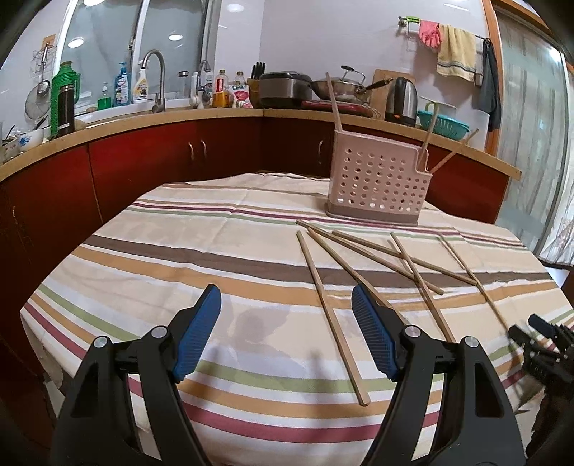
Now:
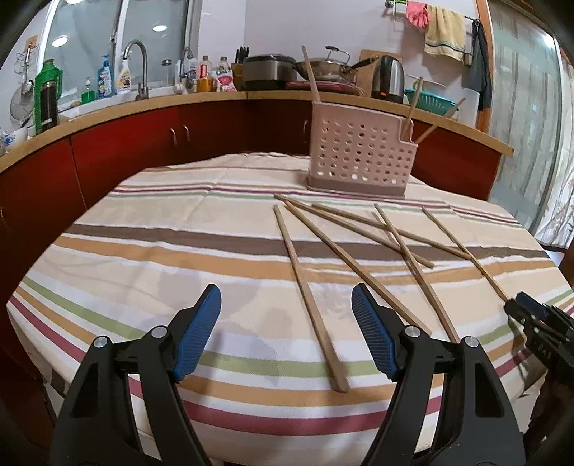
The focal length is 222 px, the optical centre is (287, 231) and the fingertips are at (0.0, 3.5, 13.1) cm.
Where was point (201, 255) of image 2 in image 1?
[231, 279]
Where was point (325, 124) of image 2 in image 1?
[347, 154]
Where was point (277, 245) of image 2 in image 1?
[303, 272]
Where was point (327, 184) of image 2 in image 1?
[346, 210]
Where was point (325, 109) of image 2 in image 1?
[348, 139]
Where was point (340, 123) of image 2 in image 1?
[361, 153]
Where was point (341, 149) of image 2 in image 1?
[361, 178]
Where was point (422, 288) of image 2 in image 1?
[432, 313]
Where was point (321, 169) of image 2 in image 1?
[341, 196]
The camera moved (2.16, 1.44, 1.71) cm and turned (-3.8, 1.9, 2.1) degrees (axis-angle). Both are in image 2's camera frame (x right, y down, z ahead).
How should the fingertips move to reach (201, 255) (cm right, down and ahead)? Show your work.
In image 1: (231, 279)
Lens distortion: too large to triangulate
Depth ≈ 21.7 cm
Right of the camera ≈ -9.0 cm
Down from the camera ≈ 2.5 cm
Offset = (right, down, depth) − fingertips = (-9.0, 2.5, 21.7) − (0.0, 3.5, 13.1) = (-9.0, -1.0, 8.6) cm
Between the fingers? no
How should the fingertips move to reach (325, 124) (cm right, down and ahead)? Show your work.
In image 1: (347, 154)
Lens distortion: too large to triangulate
Depth ≈ 29.9 cm
Right of the camera ≈ 5.7 cm
Down from the camera ≈ -15.8 cm
Offset = (right, down, depth) − fingertips = (5.7, -15.8, 29.9) − (0.0, 3.5, 13.1) = (5.7, -19.3, 16.8) cm
Between the fingers? no
